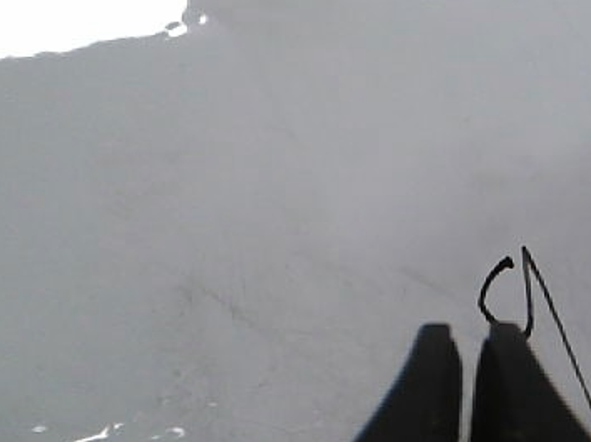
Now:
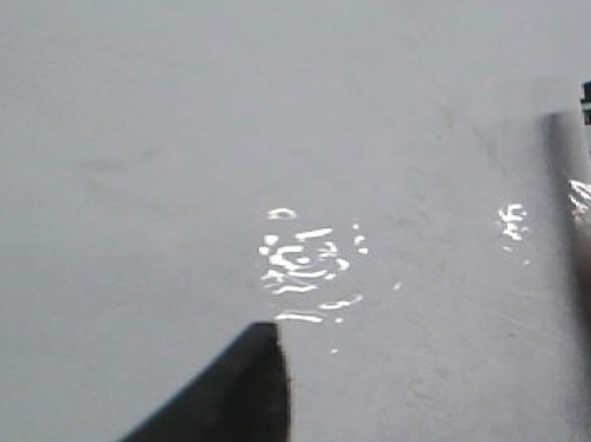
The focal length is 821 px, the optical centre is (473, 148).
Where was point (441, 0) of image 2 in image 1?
[155, 194]
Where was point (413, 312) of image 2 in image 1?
out of view
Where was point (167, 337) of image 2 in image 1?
out of view
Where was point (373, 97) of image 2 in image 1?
[107, 296]
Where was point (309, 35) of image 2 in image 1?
[31, 258]
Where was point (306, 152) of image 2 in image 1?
[50, 364]
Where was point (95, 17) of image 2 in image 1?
out of view
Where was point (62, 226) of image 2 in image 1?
out of view
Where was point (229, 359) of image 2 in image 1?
on the gripper
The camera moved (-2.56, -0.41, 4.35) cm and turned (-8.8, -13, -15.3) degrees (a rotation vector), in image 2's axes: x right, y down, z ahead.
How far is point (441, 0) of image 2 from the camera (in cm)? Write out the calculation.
Match in image 1: (155, 194)
Lens distortion: small
With the camera's turn undone = (155, 194) rotated by (8.8, 13, 15.3) degrees = (367, 12)
Parallax in x = 367 - 441 = -74 px
Pixels from centre = 367 - 473 = -106 px
Depth = (focal length * move right - pixels from centre * move ahead) / parallax = (821 * (-2.56) - (-106) * 4.35) / (-74) = (-2101.76 - (-461.1)) / (-74) = -1640.66 / (-74) = 22.2 cm
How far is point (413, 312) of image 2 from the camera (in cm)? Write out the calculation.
Match in image 1: out of view, so can't triangulate
Depth by eye ~ 21.9 cm
